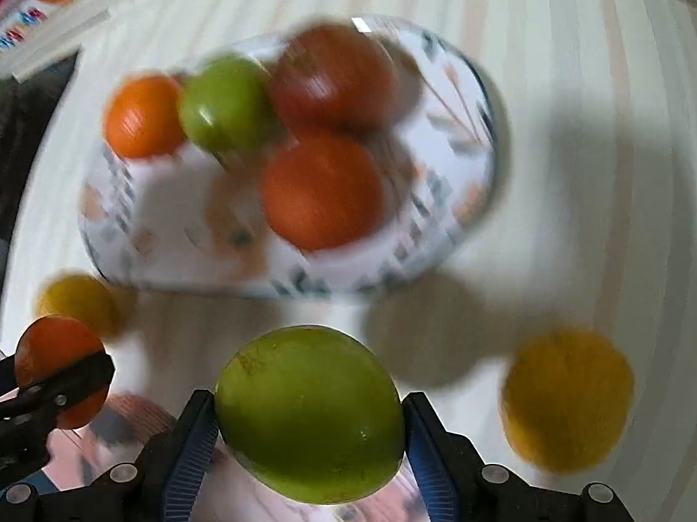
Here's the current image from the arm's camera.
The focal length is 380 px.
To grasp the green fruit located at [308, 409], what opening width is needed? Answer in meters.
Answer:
0.053
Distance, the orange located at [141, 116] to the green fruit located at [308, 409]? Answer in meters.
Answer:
0.200
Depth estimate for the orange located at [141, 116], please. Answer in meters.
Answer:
0.197
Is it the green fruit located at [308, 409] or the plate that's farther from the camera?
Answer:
plate
